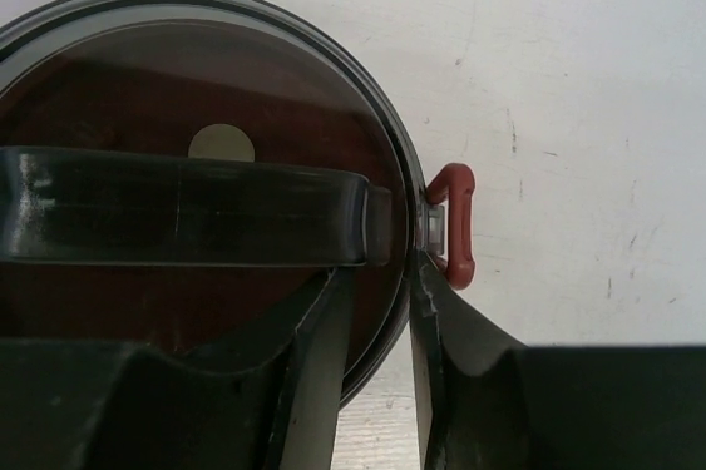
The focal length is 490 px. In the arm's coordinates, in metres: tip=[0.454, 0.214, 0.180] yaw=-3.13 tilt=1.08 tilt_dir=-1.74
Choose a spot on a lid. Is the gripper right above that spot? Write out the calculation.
Lid: at (166, 78)
Where the gripper would land: (380, 262)
Gap right in the image ~ -0.067 m
Gap up in the image ~ 0.058 m
Image right, in the arm's axes = (cos(yaw), sin(yaw)) = (cos(-3.13), sin(-3.13)) = (-1.000, -0.012)
Image up, in the arm's axes = (-sin(yaw), cos(yaw)) = (0.012, -1.000)
Move = gap right * image right + gap up * image up = -0.067 * (-1.000, -0.012) + 0.058 * (0.012, -1.000) = (0.068, -0.057) m
Target = tip + move = (0.454, 0.214) + (0.068, -0.057) = (0.522, 0.157) m
Length of the move = sqrt(0.068**2 + (-0.057)**2) = 0.089 m
Lined up (within 0.02 m)? 0.089 >= 0.02, so no
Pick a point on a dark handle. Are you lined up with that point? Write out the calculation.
Dark handle: at (73, 206)
Where the gripper would land: (380, 262)
Gap right in the image ~ -0.075 m
Gap up in the image ~ 0.008 m
Image right, in the arm's axes = (cos(yaw), sin(yaw)) = (cos(-3.13), sin(-3.13)) = (-1.000, -0.012)
Image up, in the arm's axes = (-sin(yaw), cos(yaw)) = (0.012, -1.000)
Move = gap right * image right + gap up * image up = -0.075 * (-1.000, -0.012) + 0.008 * (0.012, -1.000) = (0.075, -0.007) m
Target = tip + move = (0.454, 0.214) + (0.075, -0.007) = (0.529, 0.207) m
Length of the move = sqrt(0.075**2 + (-0.007)**2) = 0.075 m
Lined up (within 0.02 m)? 0.075 >= 0.02, so no
